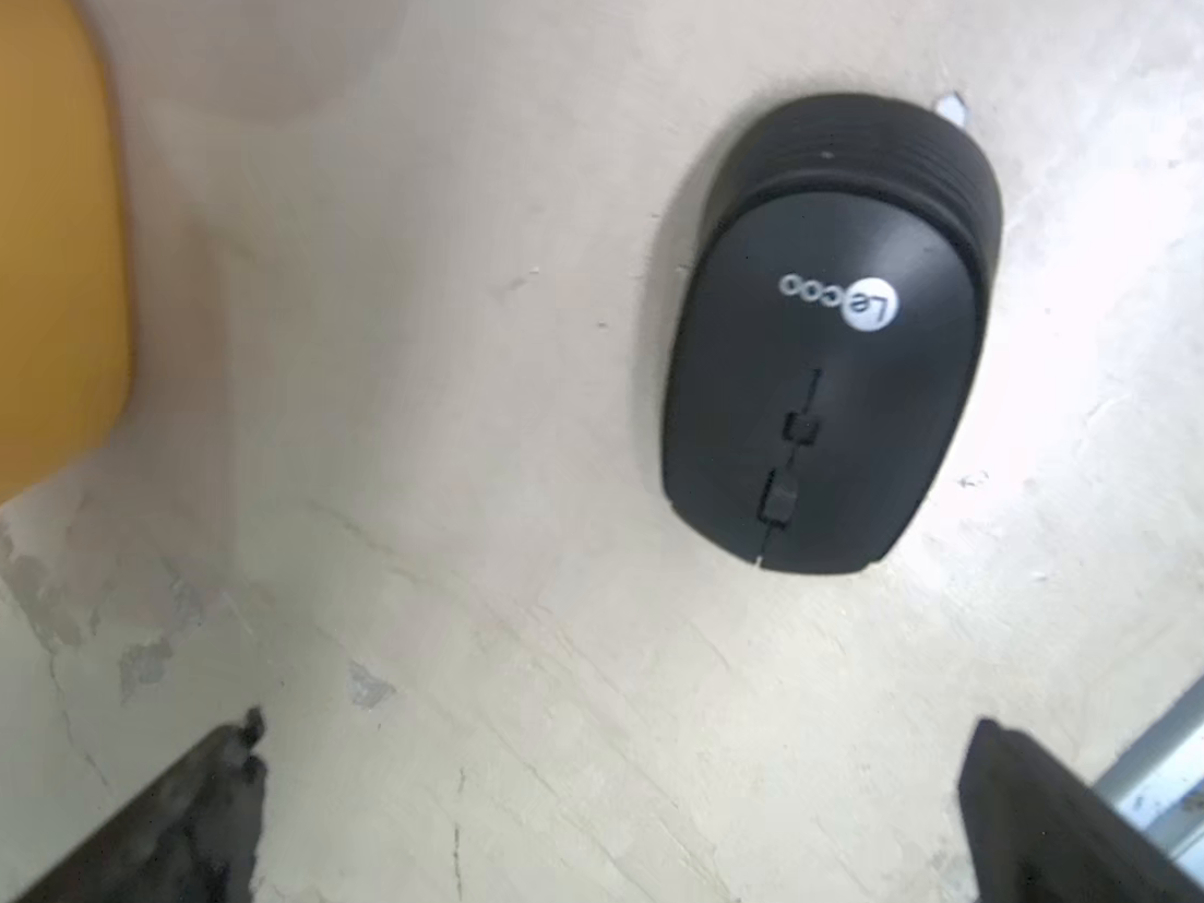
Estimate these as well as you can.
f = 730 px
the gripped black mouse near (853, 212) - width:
2.1 inches
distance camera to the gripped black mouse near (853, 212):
5.0 inches
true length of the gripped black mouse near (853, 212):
3.7 inches
